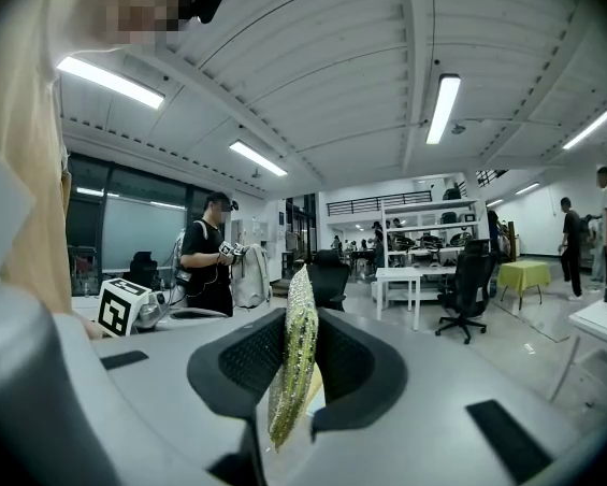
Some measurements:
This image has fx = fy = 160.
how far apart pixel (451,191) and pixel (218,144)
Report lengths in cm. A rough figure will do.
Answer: 465 cm.
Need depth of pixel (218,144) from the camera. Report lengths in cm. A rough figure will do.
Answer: 250 cm.
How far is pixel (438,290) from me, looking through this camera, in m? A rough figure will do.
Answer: 2.80 m.
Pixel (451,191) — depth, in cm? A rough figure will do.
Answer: 255 cm.
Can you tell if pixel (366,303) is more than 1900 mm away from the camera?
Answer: Yes.
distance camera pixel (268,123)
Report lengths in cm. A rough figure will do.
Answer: 208 cm.
